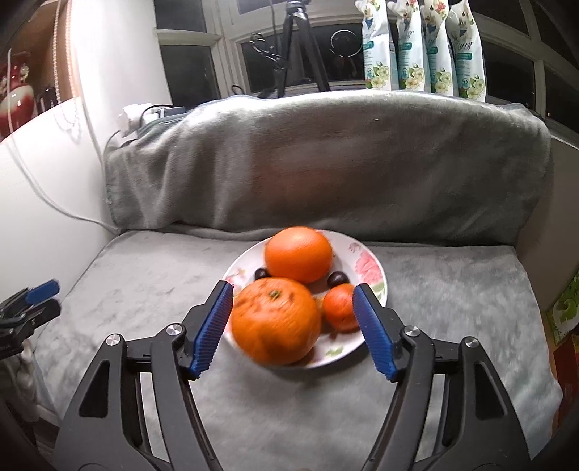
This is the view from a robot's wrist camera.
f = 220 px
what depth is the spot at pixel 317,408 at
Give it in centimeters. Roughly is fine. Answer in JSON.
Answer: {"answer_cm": 14}
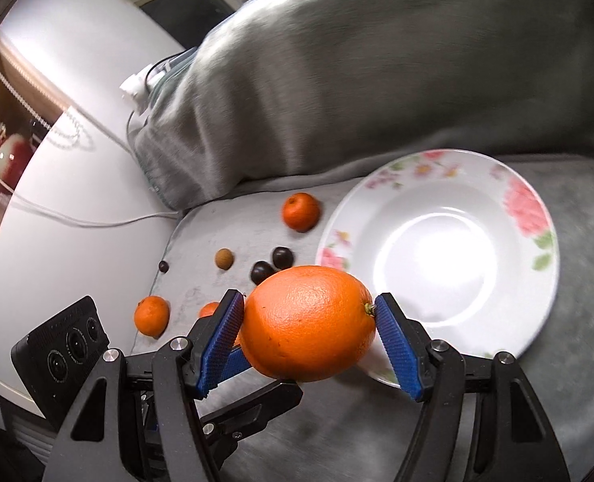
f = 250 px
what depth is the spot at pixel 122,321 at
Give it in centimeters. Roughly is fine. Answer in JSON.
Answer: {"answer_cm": 41}
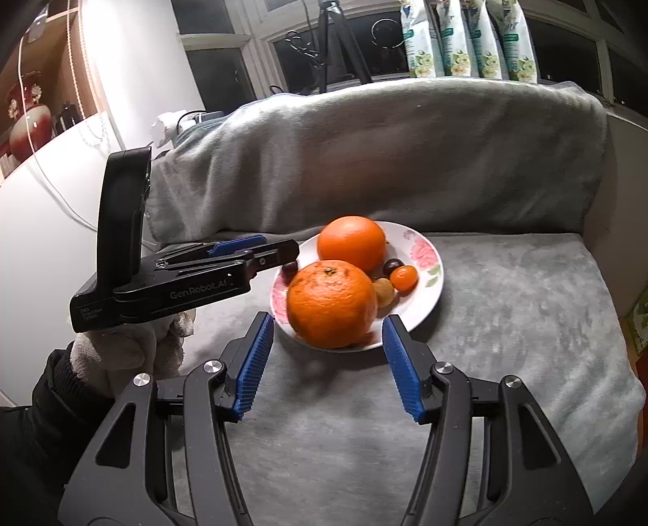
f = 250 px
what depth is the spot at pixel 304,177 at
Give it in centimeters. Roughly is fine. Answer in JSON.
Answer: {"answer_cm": 31}
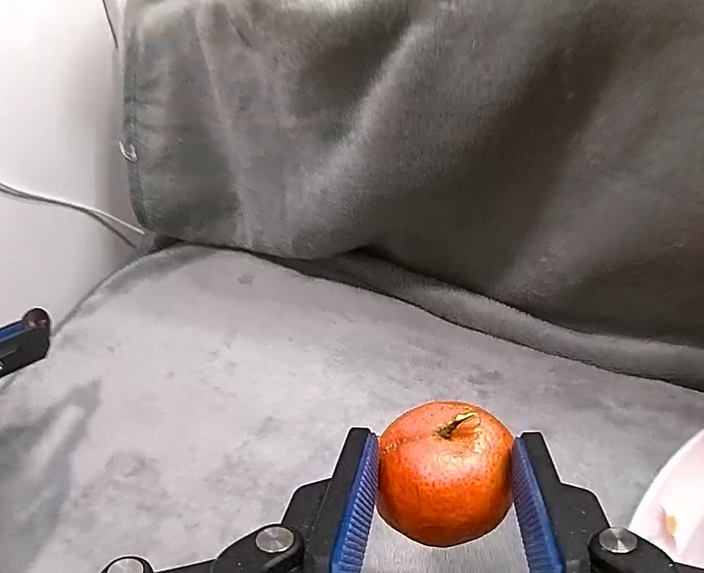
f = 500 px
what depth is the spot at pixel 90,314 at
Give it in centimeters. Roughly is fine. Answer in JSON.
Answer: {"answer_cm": 38}
